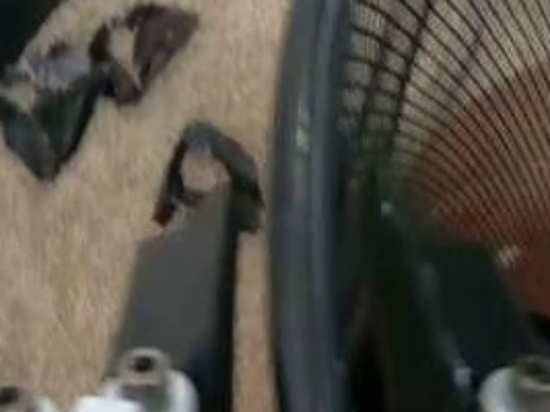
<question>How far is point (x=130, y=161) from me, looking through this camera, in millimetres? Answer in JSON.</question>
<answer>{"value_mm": 386}</answer>
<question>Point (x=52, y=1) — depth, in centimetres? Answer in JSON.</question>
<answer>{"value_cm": 41.2}</answer>
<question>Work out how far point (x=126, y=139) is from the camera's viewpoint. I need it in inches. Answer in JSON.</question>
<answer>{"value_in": 15.4}</answer>
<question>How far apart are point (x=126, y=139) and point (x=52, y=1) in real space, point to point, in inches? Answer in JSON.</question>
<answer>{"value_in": 3.4}</answer>
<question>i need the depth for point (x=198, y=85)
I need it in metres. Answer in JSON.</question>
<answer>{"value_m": 0.410}</answer>
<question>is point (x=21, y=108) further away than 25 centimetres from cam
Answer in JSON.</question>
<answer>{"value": true}</answer>
